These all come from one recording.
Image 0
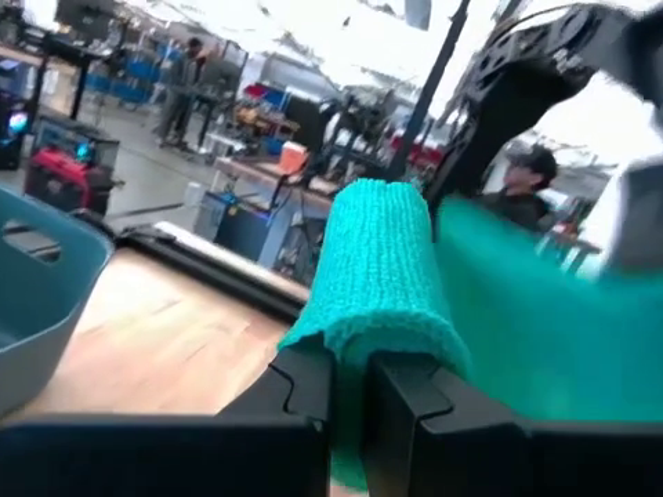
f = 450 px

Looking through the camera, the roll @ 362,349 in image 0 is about 8.2 centimeters away.
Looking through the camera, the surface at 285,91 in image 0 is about 492.3 centimeters away.
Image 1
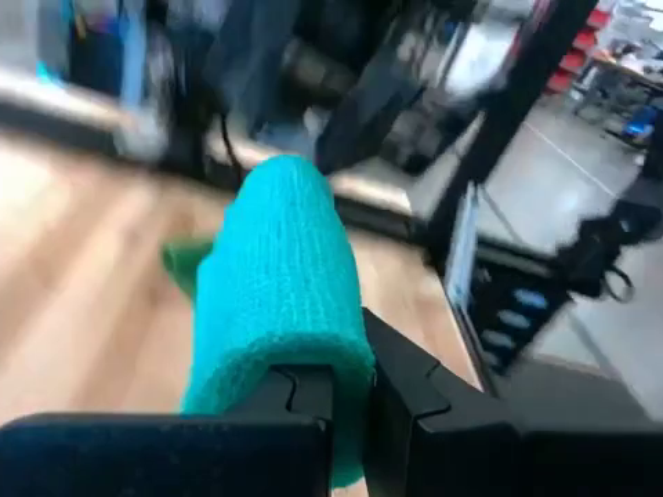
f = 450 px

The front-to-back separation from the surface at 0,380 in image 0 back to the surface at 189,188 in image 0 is 398.0 centimeters.
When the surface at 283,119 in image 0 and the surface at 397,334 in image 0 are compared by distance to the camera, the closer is the surface at 397,334 in image 0.
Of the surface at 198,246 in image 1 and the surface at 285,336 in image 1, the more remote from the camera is the surface at 198,246 in image 1.
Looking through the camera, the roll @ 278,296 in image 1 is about 9.1 centimeters away.
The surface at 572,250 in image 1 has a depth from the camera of 69.2 centimeters.
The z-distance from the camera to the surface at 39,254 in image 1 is 37.9 centimeters.
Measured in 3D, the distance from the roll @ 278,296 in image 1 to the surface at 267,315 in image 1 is 0.7 centimeters.
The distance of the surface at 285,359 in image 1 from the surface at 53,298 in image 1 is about 34.8 centimeters.
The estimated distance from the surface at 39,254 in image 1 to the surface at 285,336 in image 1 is 39.5 centimeters.
